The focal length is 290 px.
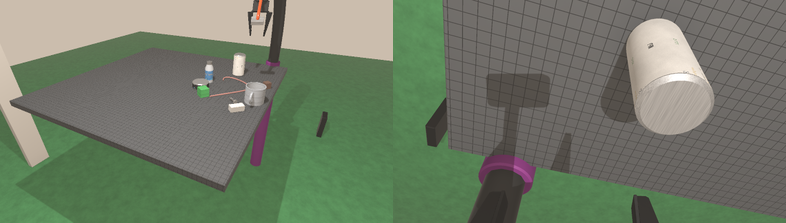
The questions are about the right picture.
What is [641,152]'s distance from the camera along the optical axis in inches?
17.73

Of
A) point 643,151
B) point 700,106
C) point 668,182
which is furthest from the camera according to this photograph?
point 668,182

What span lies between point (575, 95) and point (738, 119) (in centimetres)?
23.2

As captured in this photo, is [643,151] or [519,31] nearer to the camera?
[519,31]

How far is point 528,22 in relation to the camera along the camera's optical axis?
12.77 inches

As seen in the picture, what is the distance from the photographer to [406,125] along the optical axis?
1.640 metres

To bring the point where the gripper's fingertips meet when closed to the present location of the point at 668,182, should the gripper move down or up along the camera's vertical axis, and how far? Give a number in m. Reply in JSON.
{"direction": "down", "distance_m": 0.078}

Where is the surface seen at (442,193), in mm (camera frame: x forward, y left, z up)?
(2047, 1049, -585)

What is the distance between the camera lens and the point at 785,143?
42.8 centimetres

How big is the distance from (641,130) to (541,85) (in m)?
0.158

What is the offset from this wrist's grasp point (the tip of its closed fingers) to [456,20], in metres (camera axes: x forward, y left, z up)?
(0.185, 0.141, 0.146)

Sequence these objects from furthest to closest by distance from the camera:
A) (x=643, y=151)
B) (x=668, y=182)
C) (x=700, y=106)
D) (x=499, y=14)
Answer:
1. (x=668, y=182)
2. (x=643, y=151)
3. (x=499, y=14)
4. (x=700, y=106)

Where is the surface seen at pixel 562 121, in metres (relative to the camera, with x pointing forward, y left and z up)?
(0.416, 0.039, -0.014)

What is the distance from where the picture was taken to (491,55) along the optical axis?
0.351 m

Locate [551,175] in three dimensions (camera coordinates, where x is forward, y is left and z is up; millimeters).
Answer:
(1880, 251, -418)

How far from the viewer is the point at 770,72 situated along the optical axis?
13.95 inches

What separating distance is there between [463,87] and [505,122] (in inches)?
2.96

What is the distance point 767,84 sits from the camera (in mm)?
365

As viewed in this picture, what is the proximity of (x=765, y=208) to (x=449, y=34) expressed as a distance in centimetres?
59.4

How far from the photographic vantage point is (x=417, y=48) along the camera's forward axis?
133.0cm

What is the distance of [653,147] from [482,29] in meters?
0.291

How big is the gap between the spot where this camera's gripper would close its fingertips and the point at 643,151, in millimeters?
323

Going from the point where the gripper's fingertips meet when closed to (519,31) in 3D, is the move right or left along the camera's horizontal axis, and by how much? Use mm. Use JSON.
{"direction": "left", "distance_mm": 70}

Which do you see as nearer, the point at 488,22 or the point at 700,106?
the point at 700,106

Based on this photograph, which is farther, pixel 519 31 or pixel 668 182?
pixel 668 182

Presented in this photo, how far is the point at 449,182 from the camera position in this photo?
196.2cm

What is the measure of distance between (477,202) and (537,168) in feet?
4.760
